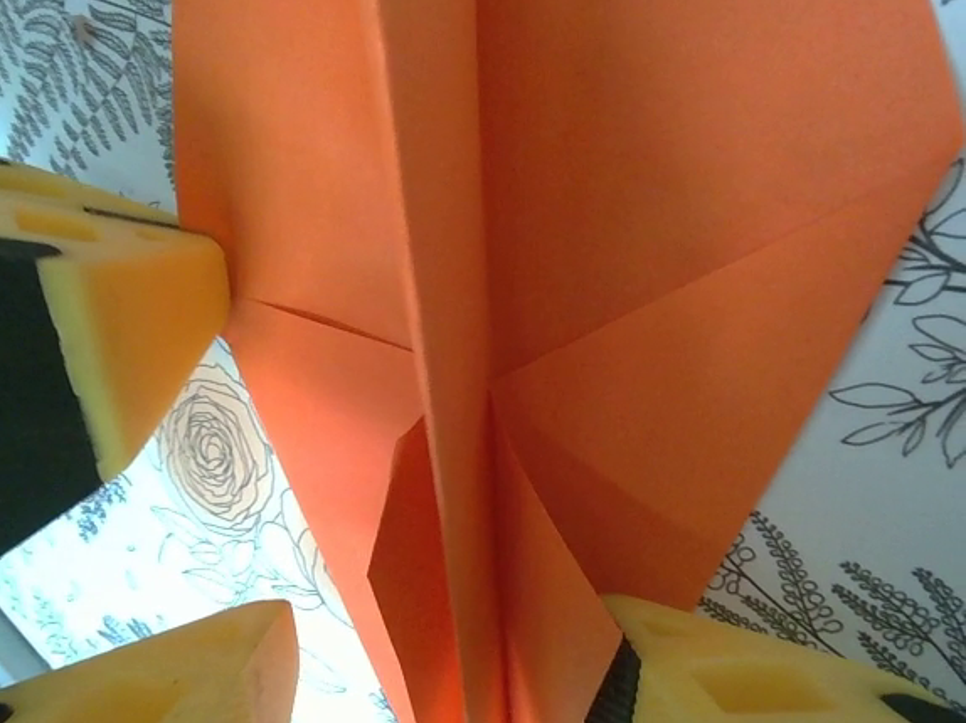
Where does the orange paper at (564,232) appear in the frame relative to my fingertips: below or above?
above
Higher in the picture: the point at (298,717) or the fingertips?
the fingertips
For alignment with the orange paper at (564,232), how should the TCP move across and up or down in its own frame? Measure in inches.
right 0.7 in and up 2.0 in
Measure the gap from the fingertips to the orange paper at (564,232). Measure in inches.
2.3 in
